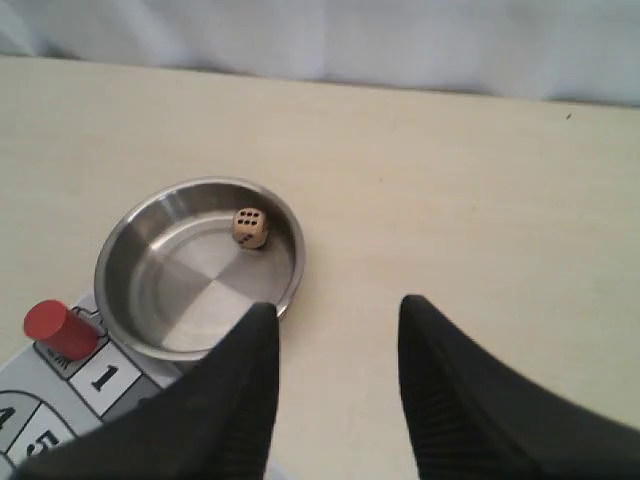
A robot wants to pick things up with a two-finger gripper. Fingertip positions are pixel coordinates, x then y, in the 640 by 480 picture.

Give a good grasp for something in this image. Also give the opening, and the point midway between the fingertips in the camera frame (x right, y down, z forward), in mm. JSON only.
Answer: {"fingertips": [[36, 362], [90, 308]], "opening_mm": 56, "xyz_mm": [-212, 94, 413]}

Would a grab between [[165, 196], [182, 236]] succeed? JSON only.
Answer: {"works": true}

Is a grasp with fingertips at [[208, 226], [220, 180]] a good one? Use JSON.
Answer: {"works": true}

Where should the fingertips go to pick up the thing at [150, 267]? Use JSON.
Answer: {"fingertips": [[233, 256], [296, 211]]}

